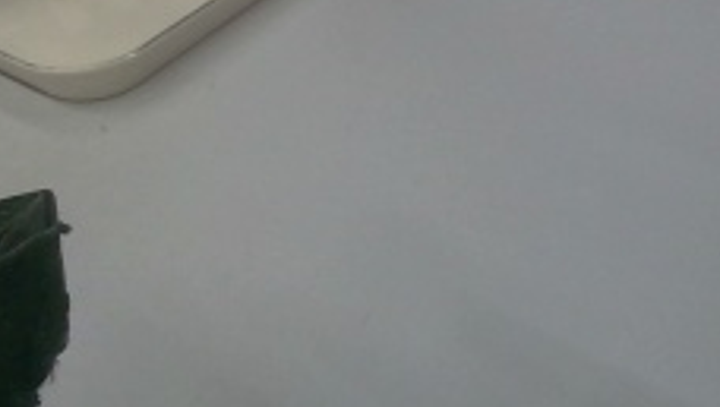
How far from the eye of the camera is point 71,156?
22.8 centimetres

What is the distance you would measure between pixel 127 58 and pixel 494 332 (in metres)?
0.156

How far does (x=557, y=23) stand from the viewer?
0.965ft

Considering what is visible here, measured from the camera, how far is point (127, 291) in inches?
7.51

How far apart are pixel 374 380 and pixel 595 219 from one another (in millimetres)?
90

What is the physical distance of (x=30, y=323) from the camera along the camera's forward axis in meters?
0.075

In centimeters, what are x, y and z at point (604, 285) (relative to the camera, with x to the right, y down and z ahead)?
(6.9, 2.3, 19.8)

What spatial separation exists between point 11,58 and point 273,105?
9.6cm

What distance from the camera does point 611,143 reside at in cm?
24.1

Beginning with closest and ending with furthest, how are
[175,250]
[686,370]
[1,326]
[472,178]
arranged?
[1,326]
[686,370]
[175,250]
[472,178]

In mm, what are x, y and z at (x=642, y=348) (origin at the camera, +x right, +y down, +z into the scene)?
(74, 38, 184)

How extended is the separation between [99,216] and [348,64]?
11.4cm

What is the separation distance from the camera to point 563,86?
263 mm

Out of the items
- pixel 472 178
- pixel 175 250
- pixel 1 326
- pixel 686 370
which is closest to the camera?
pixel 1 326

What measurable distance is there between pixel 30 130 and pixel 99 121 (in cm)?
2.4

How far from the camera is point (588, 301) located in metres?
0.194

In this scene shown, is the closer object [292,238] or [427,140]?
[292,238]

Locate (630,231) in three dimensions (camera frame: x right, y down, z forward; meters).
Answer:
(0.082, 0.009, 0.213)

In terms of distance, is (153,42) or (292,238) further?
(153,42)

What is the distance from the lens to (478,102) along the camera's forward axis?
25.5 centimetres

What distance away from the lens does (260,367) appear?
0.577 feet

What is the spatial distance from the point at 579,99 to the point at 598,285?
88 mm
